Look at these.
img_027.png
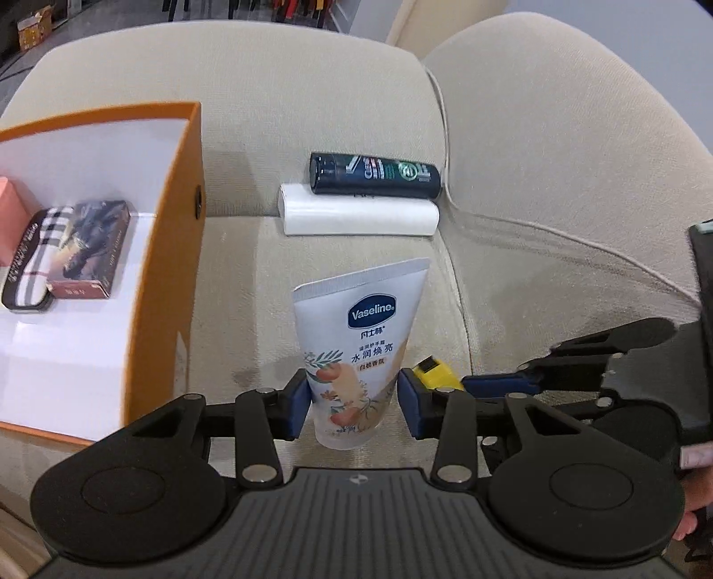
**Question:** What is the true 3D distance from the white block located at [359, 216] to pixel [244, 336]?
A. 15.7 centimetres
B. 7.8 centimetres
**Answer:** A

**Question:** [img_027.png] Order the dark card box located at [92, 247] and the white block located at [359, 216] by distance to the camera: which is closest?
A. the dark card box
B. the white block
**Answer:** A

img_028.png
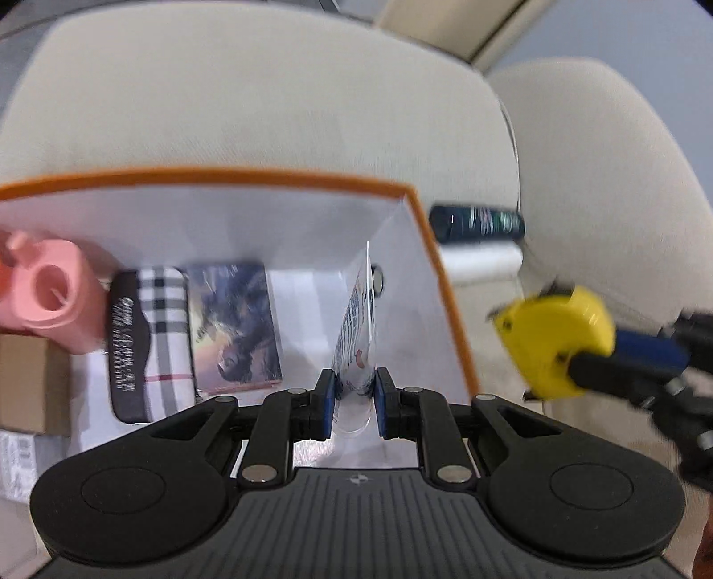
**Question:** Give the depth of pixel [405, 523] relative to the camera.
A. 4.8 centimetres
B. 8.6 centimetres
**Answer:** A

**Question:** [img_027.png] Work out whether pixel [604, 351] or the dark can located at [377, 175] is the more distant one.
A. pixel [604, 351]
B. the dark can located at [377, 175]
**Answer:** B

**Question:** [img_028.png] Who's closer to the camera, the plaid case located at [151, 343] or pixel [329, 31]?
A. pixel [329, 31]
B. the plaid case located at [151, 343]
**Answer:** B

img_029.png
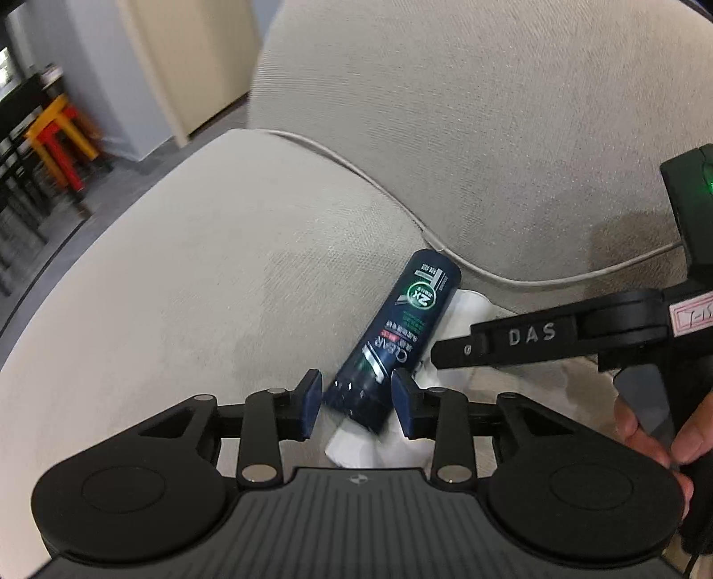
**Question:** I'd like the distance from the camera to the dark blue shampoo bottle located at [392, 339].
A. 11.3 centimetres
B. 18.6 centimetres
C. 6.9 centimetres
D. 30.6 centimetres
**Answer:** B

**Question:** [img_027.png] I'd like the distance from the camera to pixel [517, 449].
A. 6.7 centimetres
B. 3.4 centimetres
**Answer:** A

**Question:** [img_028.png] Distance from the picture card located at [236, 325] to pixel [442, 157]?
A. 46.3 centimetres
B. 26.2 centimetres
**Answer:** B

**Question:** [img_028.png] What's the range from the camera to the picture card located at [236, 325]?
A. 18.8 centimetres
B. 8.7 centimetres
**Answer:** A

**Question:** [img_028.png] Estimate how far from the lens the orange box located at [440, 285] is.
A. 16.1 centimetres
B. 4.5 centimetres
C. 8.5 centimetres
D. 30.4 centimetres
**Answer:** A

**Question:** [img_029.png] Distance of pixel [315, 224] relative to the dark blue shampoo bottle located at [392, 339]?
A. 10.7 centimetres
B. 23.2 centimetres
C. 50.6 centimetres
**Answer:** A

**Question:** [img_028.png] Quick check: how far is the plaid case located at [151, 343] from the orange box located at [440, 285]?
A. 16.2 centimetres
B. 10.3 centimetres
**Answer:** A

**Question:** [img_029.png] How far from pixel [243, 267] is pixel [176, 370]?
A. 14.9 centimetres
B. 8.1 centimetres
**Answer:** B

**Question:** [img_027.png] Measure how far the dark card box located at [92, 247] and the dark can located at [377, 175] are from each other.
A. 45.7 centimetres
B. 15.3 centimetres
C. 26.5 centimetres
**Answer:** C

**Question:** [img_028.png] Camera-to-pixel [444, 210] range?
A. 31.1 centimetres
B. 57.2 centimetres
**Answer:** A

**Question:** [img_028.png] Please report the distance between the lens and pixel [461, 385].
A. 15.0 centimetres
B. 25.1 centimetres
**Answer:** A

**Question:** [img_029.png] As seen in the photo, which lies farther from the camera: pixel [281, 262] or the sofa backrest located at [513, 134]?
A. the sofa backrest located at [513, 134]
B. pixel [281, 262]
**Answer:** B

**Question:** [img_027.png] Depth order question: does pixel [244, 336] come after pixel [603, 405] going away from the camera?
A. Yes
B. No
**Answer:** A

